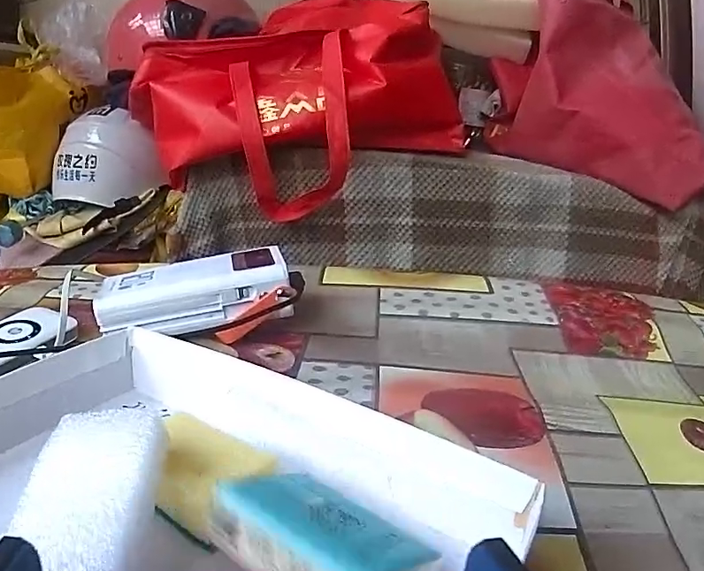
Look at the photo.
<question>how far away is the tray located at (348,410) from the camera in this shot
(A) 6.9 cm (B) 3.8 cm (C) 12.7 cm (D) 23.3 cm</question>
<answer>D</answer>
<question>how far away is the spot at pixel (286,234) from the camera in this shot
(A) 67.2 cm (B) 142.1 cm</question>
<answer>A</answer>
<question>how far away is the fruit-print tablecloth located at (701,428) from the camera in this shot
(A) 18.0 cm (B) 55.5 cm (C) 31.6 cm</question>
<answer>C</answer>
